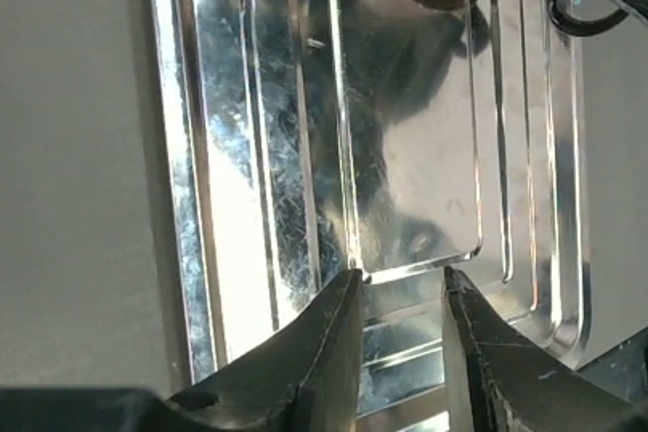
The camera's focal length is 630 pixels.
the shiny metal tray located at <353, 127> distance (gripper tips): 16.2 cm.
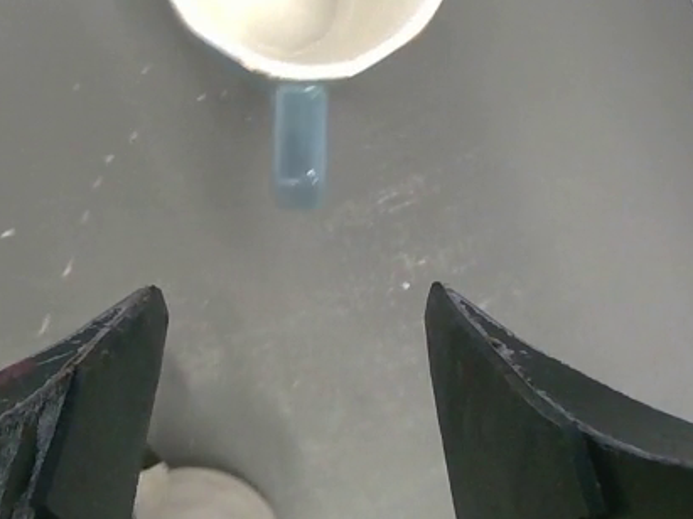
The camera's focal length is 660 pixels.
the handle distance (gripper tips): 5.0 cm.
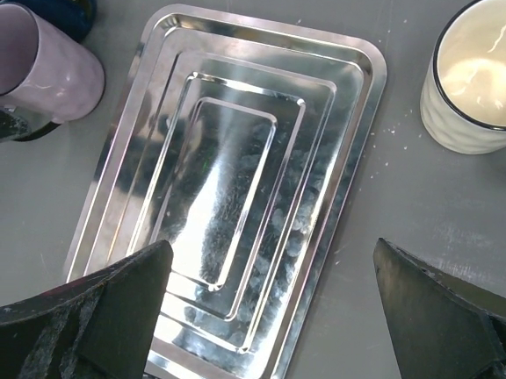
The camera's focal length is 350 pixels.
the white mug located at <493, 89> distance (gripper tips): 24.4 cm.
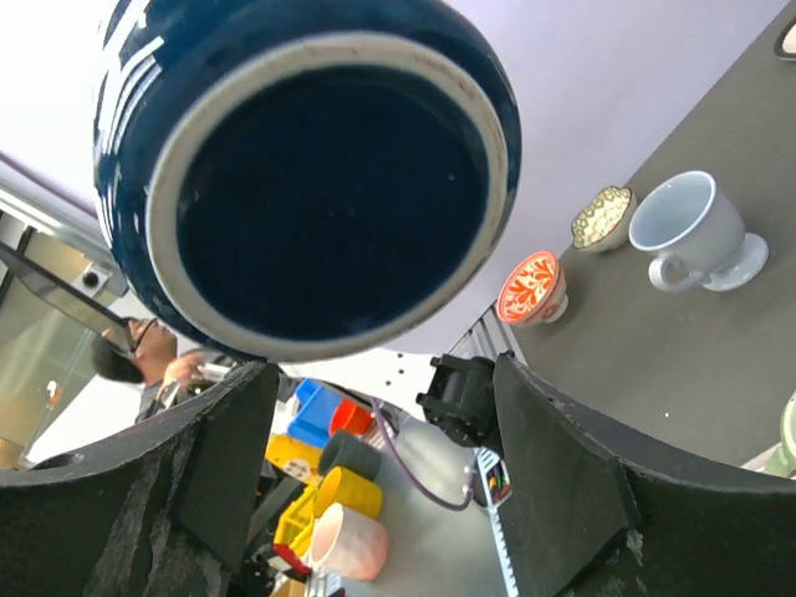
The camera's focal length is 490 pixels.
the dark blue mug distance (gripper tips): 7.0 cm.
